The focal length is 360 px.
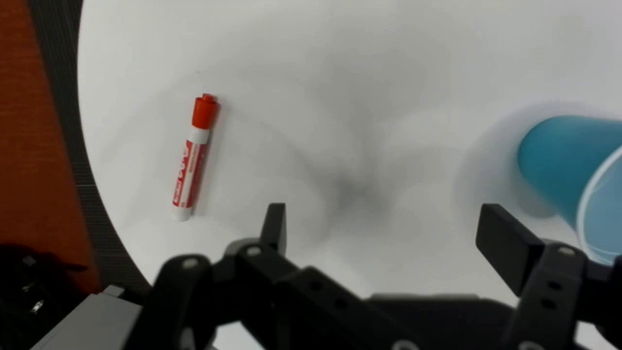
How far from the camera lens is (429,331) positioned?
3.32 inches

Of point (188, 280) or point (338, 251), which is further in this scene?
point (338, 251)

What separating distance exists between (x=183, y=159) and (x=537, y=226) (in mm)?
322

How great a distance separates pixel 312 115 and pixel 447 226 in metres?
0.159

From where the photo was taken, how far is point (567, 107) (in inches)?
11.32

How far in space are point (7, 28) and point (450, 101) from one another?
1.278 metres

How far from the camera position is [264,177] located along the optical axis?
1.059 ft

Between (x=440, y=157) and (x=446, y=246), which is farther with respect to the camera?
(x=446, y=246)

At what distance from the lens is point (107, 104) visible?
1.019ft

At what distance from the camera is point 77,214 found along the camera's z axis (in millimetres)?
1182

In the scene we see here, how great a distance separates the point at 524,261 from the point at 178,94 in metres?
0.278

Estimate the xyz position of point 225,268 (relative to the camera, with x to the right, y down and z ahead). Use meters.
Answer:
(-0.028, 0.030, 0.114)

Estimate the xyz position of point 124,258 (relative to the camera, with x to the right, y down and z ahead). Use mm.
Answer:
(-647, 281, 1218)

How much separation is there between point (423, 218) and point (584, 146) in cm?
13.8

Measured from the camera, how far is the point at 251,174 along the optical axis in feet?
1.058

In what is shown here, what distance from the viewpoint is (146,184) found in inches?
13.06

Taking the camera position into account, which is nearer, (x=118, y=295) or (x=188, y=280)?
(x=188, y=280)

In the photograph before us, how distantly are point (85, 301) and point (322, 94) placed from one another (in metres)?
1.184

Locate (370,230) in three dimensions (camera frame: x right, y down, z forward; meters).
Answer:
(0.053, 0.051, 0.333)

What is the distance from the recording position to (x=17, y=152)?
3.720 feet

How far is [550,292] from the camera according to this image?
88 mm

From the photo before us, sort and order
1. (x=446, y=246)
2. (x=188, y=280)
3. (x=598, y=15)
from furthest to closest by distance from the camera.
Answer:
(x=446, y=246) > (x=598, y=15) > (x=188, y=280)

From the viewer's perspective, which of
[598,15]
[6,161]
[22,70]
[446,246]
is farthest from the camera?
[6,161]
